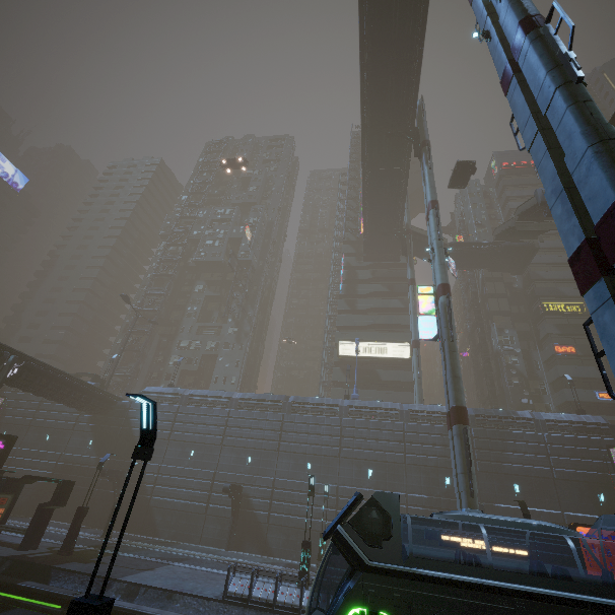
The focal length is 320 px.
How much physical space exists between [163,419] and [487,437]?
32596 mm

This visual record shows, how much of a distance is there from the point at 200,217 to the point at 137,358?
31954mm

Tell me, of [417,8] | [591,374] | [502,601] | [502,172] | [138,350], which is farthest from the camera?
[502,172]

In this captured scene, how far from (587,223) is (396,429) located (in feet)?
89.0

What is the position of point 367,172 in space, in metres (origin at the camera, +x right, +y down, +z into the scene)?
(7.73, -17.39, 41.71)

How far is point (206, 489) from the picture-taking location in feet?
102

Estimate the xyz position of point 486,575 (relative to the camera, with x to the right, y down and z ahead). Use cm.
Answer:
(383, 574, 693)

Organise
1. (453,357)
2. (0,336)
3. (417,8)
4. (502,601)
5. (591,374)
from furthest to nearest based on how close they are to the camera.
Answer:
(0,336)
(591,374)
(417,8)
(453,357)
(502,601)

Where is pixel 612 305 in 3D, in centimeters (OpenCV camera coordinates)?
(630, -3, 671)

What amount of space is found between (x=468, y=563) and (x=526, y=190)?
66234mm

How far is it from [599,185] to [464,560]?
9816 mm

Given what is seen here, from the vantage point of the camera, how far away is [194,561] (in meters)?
22.0

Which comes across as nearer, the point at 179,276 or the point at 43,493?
the point at 43,493

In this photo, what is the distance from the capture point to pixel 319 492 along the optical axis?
2936 cm

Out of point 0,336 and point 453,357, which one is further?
point 0,336

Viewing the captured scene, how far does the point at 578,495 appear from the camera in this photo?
26.5 m

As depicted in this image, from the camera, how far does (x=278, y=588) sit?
15346mm

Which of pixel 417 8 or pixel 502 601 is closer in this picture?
pixel 502 601

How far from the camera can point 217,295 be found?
203 ft

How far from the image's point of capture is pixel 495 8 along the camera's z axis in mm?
13600

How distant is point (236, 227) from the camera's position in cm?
6648

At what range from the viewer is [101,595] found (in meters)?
5.31

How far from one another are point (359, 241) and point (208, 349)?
110ft
